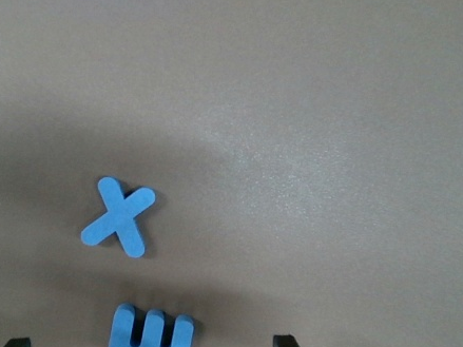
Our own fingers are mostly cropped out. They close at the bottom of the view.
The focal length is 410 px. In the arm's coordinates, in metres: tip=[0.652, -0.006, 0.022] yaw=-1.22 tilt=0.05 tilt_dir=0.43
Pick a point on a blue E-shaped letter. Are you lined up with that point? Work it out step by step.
Blue E-shaped letter: pixel (153, 336)
Where the gripper would land: (156, 322)
Gap right in the image ≈ -0.001 m
Gap up in the image ≈ -0.007 m
Image right, in the arm's axes = (cos(yaw), sin(yaw)) = (cos(-1.22), sin(-1.22)) = (0.344, -0.939)
Image up, in the arm's axes = (-sin(yaw), cos(yaw)) = (0.939, 0.344)
Move = gap right × image right + gap up × image up = -0.001 × (0.344, -0.939) + (-0.007) × (0.939, 0.344) = (-0.007, -0.001) m
Target = tip + move = (0.652, -0.006) + (-0.007, -0.001) = (0.645, -0.007) m
Length of the move = √((-0.007)² + (-0.001)²) = 0.007 m
Lined up (within 0.02 m)? 0.007 < 0.02, so yes
